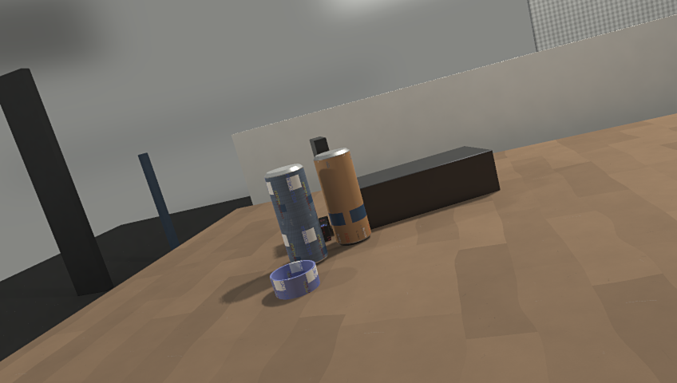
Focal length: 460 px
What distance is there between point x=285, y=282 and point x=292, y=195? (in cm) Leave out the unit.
12
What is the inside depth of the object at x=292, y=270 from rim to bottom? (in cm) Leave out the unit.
2
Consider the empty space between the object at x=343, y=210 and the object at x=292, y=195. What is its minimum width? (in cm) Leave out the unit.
3
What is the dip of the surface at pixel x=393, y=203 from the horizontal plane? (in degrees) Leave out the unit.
90
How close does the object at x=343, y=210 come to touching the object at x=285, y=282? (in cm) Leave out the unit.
10
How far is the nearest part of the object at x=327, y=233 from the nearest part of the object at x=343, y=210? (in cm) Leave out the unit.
2
